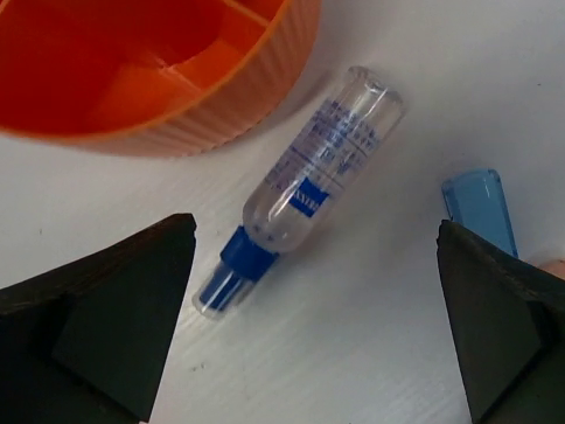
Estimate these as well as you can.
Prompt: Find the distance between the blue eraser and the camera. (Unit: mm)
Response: around 210 mm

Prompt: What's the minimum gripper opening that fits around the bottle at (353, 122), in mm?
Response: around 31 mm

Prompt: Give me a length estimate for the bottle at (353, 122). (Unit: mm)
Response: around 131 mm

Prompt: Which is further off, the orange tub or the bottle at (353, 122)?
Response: the bottle

